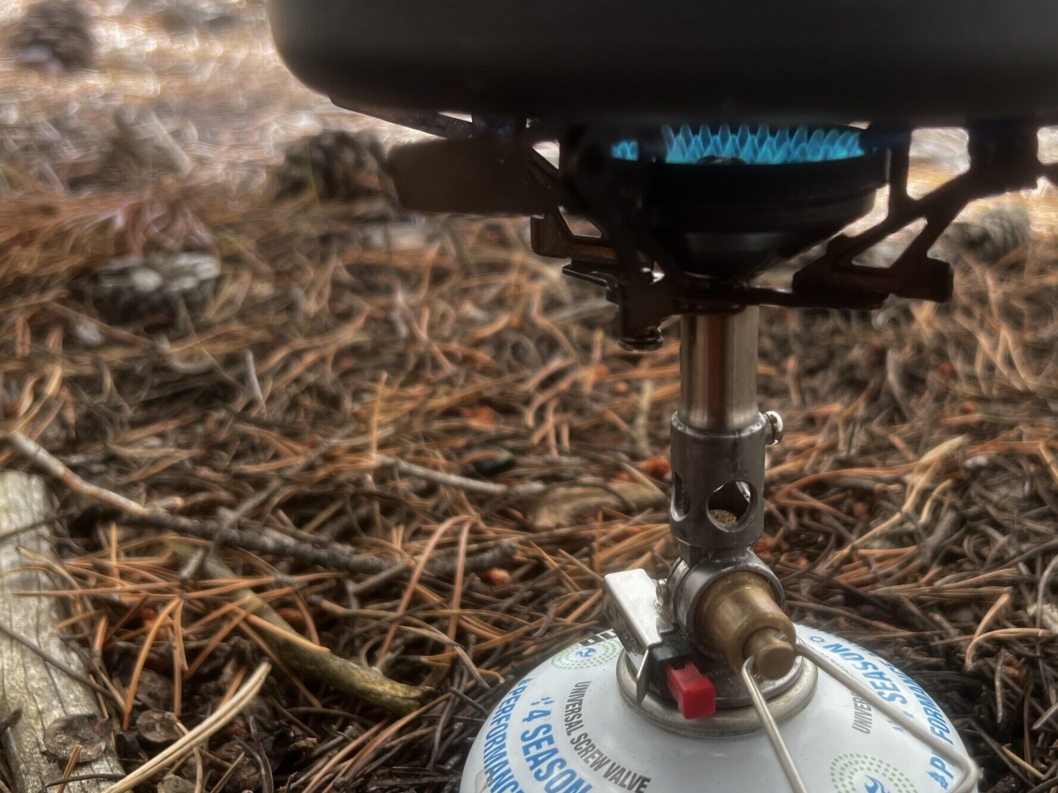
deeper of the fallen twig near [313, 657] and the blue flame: fallen twig
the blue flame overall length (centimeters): 4.3
